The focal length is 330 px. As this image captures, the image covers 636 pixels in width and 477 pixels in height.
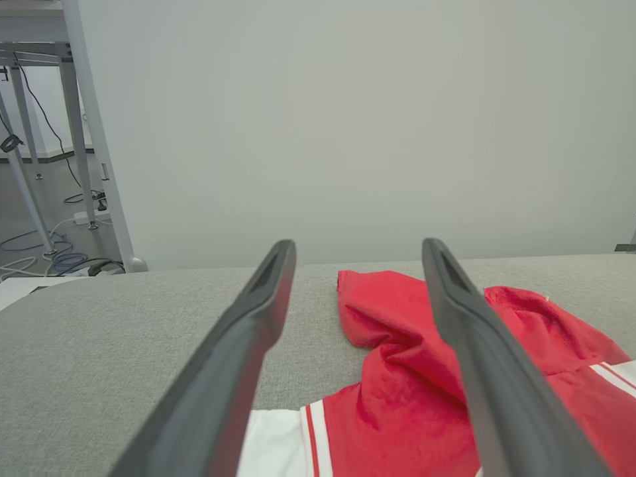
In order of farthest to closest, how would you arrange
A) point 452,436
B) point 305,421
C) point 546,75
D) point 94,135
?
point 94,135 > point 546,75 > point 305,421 > point 452,436

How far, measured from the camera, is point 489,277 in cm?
44.3

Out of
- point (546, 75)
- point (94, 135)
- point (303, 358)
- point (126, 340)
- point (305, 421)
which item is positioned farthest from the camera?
point (94, 135)

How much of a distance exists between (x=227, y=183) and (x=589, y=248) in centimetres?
84.6

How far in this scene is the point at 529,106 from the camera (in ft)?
1.90

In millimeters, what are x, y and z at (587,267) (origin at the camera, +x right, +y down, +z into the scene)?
(430, 48, 475)

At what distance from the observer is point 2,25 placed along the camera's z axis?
0.64 meters

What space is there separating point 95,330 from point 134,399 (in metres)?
0.12

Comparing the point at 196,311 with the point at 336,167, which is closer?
the point at 196,311

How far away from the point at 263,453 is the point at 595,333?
0.34 metres

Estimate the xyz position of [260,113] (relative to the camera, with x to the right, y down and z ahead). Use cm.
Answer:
(-10.8, -23.4, 60.4)

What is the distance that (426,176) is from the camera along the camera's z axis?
0.65m

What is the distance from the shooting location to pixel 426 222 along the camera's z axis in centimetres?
69.5

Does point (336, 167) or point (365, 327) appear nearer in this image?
point (365, 327)

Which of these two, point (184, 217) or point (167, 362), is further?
point (184, 217)

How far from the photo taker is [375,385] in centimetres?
25.5

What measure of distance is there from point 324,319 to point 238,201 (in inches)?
15.96

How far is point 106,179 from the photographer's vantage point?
669mm

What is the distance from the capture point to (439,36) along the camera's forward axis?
0.53 meters

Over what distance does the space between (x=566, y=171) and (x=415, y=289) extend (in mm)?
545

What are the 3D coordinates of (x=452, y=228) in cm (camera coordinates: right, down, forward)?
(30.1, -2.3, 69.8)

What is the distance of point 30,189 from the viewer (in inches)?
46.70

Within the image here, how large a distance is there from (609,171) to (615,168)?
1.4 cm
